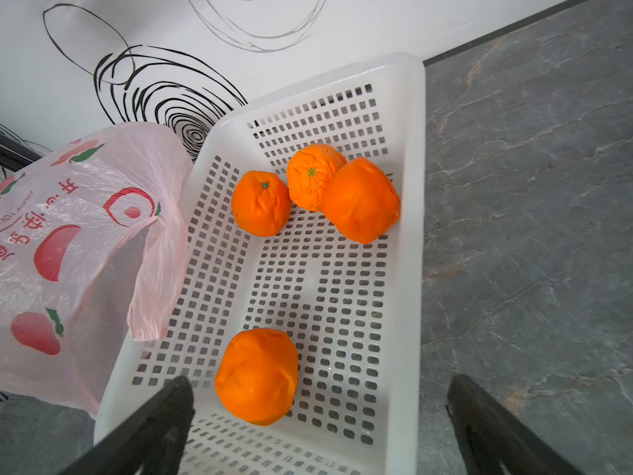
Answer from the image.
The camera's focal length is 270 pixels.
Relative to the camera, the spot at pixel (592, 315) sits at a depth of 7.3 inches.
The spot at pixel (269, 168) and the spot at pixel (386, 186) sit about 7.7 inches from each other.
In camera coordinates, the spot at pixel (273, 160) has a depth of 14.4 inches.
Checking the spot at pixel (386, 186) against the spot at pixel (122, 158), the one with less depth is the spot at pixel (386, 186).
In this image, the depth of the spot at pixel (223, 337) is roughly 12.8 inches.
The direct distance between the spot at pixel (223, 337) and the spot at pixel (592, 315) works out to 13.6 inches.
